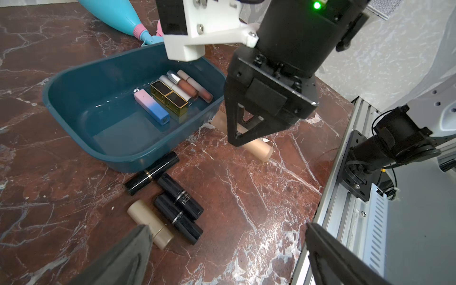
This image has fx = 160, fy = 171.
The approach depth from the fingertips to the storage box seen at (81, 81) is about 184 mm.
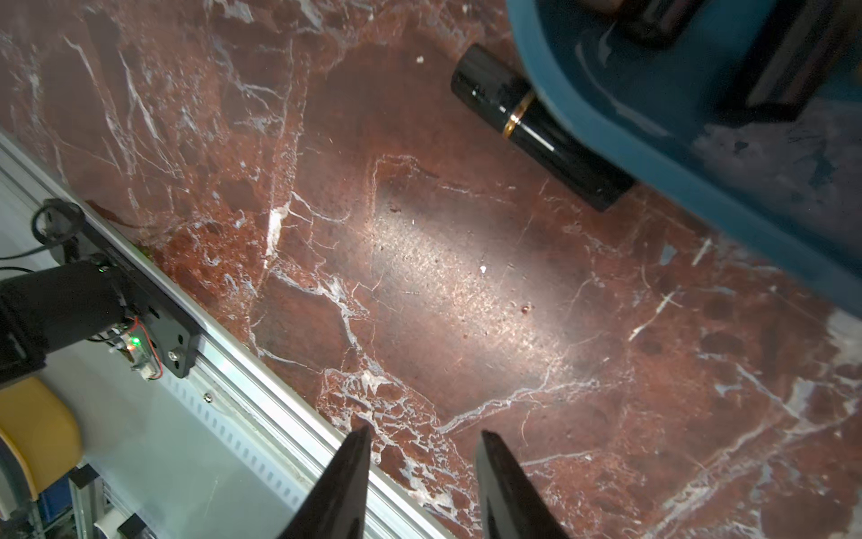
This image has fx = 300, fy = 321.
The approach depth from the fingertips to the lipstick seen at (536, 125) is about 64 mm.
